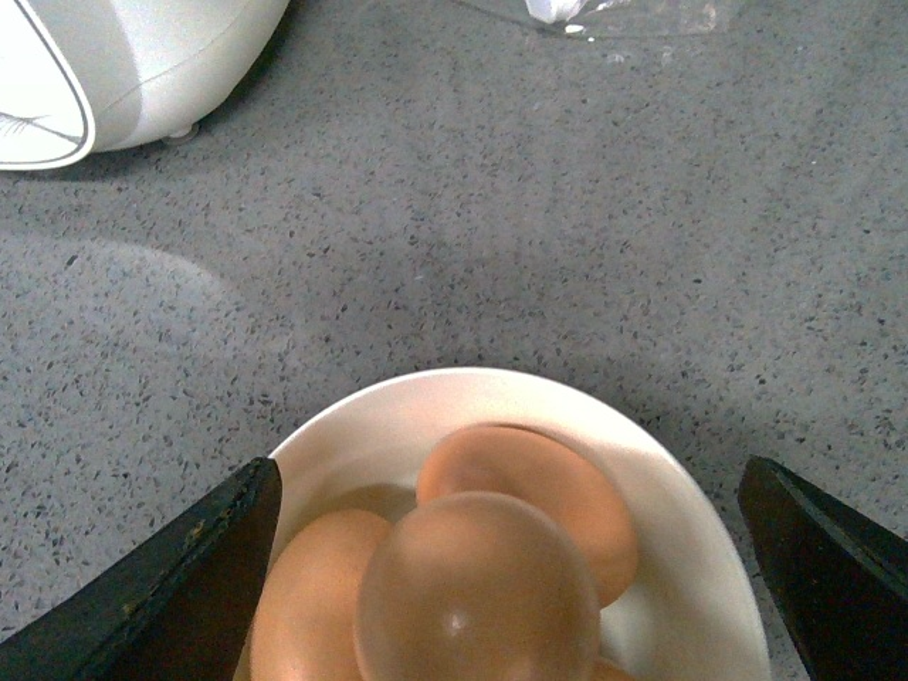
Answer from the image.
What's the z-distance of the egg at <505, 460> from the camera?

The range from the camera to the egg at <505, 460> is 0.130 meters.

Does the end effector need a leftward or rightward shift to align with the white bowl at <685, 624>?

With respect to the fingers, the white bowl is located on the right.

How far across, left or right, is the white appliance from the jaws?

In the left-right direction, the white appliance is displaced from the claw by 0.135 meters left.

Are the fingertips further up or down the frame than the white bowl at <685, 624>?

The fingertips are further up in the frame.

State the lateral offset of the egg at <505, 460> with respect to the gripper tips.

The TCP must translate sideways to align with the egg at <505, 460>, by 0.004 meters right.

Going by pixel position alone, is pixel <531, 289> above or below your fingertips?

In the shot, pixel <531, 289> is above the fingertips.

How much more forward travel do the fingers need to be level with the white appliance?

Along the tool axis, the white appliance sits beyond the tool tip by 0.146 meters.

